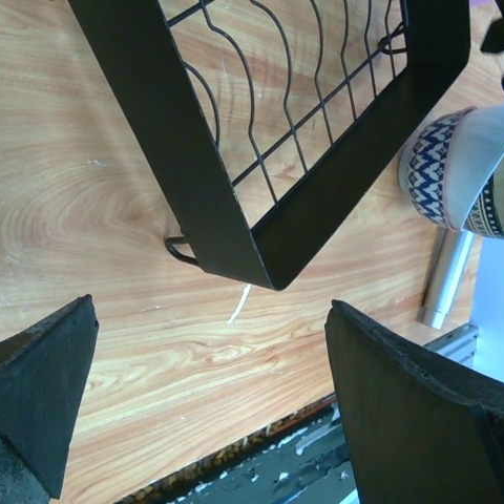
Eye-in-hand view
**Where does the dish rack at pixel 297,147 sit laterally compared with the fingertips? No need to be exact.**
Seen from the wrist camera, the dish rack at pixel 297,147 is offset from the fingertips by 61 mm to the right.

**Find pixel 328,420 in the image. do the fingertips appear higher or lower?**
The fingertips are higher in the image.

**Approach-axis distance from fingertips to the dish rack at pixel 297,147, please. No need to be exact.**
Ignoring sideways offset, the dish rack at pixel 297,147 is ahead of the fingertips along the gripper's pointing direction by 190 mm.

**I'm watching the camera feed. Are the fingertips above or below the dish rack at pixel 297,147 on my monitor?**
In the photo, the fingertips are below the dish rack at pixel 297,147.

